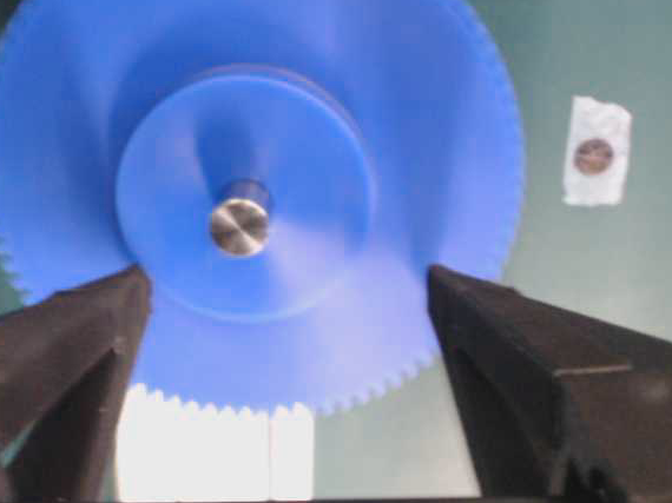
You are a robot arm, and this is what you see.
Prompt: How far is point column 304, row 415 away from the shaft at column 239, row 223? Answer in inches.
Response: 4.3 inches or so.

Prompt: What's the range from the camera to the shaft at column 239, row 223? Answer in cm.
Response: Maybe 13.8 centimetres.

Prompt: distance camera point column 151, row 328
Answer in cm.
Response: Its depth is about 17.0 centimetres.

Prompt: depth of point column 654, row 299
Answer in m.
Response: Point column 654, row 299 sits about 0.229 metres away.

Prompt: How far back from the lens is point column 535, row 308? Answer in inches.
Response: 4.9 inches.

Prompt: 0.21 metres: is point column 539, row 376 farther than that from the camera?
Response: nope

